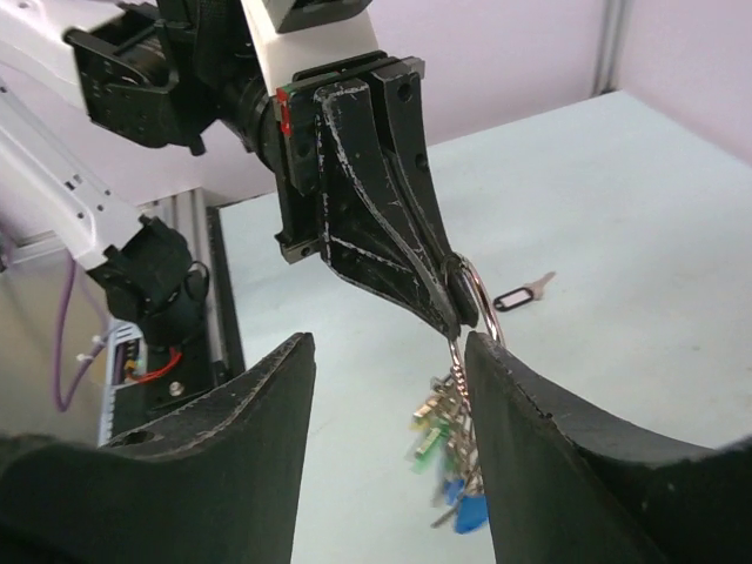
Ignoring sideways offset, the key near x=528, y=293 is ahead of the fingertips along the gripper's axis by twenty-seven centimetres.
Taken left-right from the claw, the key near x=528, y=293 is located fifteen centimetres to the right.
